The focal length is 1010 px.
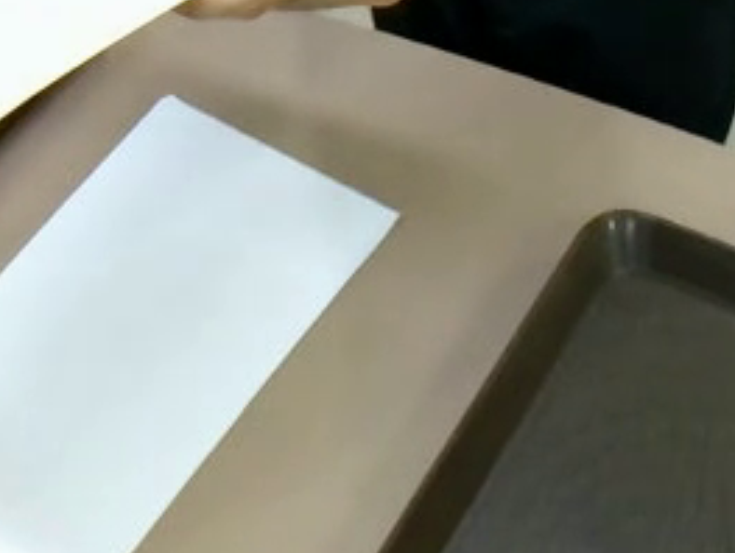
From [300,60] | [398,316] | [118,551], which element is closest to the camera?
[118,551]

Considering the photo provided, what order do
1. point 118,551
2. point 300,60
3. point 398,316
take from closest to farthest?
point 118,551 → point 398,316 → point 300,60

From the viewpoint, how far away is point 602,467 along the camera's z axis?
0.476 metres

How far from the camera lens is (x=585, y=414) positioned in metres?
0.493

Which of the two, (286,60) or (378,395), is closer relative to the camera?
(378,395)

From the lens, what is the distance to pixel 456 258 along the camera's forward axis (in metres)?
0.567

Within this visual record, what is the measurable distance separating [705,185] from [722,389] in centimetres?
13.5

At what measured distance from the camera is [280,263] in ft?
1.946

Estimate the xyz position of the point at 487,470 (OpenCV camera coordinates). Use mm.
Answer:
(58, 95, 486)

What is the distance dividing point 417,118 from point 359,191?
0.064 metres

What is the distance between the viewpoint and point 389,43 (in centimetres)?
67.6

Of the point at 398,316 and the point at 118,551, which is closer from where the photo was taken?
the point at 118,551

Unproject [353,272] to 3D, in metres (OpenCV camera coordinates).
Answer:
(-0.008, -0.003, 0.578)

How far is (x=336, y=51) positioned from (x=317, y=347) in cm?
23.0

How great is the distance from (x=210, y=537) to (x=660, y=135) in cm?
34.7

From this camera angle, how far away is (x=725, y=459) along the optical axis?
46.4cm

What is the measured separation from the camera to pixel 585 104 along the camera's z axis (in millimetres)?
611

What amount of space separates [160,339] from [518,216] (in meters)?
0.219

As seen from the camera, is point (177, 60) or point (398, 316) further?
point (177, 60)

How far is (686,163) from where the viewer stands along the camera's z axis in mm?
572

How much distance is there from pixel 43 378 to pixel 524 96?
34.1 centimetres

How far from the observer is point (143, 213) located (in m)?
0.639

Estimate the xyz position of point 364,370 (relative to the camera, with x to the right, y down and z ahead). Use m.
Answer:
(-0.002, 0.050, 0.542)
